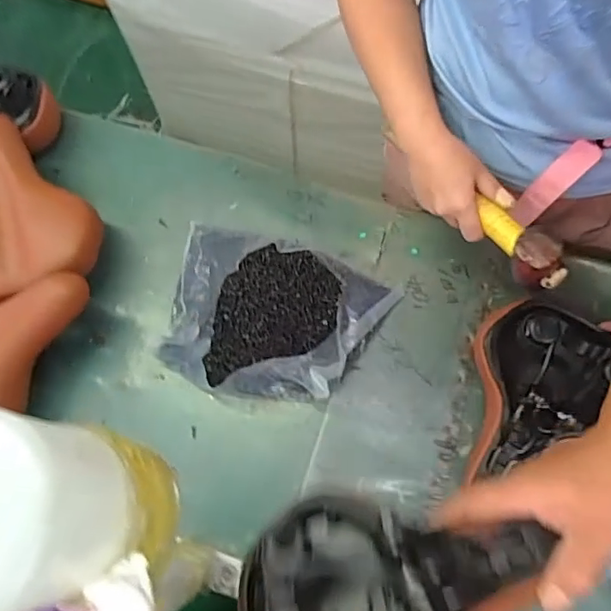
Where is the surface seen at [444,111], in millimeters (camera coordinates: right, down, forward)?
(157, -219, 618)

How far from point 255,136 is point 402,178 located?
0.662 meters

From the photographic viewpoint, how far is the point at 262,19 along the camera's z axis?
1.026 meters

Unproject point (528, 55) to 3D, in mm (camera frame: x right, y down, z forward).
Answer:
(194, -218, 476)

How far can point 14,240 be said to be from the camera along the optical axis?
26.48 inches

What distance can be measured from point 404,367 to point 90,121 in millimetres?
595

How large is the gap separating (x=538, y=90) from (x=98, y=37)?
1671mm

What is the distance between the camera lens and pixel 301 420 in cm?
67.9

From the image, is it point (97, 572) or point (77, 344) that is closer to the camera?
point (97, 572)

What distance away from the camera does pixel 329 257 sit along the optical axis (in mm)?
726

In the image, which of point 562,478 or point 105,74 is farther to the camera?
point 105,74

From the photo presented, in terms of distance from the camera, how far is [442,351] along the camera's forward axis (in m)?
0.691

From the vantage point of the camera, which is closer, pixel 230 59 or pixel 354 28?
pixel 354 28

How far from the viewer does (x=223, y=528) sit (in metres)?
0.690

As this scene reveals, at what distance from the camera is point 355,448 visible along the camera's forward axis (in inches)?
26.06

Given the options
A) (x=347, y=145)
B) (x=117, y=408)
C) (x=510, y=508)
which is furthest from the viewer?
(x=347, y=145)

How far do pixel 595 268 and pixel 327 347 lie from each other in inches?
14.91

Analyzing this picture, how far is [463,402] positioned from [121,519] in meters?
0.472

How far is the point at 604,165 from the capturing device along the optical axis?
581 mm

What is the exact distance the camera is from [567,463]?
39.4cm

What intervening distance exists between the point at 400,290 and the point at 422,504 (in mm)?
263

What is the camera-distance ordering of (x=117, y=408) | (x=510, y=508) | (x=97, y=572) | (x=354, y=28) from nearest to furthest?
(x=97, y=572) → (x=510, y=508) → (x=354, y=28) → (x=117, y=408)

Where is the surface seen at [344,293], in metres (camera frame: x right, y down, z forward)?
(0.050, -0.016, 0.696)
